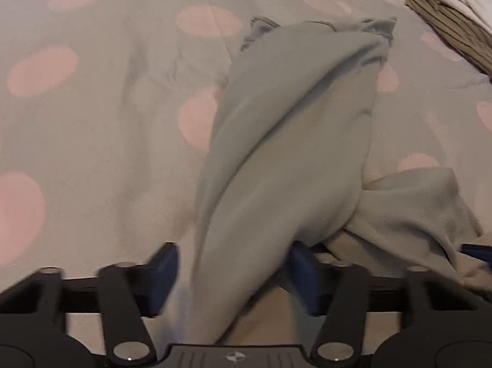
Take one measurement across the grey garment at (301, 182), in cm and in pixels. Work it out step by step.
Real size ≈ 8.6 cm
Opposite edges: (205, 163), (359, 194)
Size in the image = sqrt((359 - 205)^2 + (194 - 163)^2) = 157 px
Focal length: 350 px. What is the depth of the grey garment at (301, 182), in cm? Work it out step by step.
Depth = focal length * real size / size in the image = 350 * 8.6 / 157 = 19.2 cm
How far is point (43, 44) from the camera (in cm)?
30.6
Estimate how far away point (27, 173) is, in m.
0.218
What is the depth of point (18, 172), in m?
0.217
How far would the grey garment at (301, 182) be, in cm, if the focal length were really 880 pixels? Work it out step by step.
Depth = focal length * real size / size in the image = 880 * 8.6 / 157 = 48.2 cm
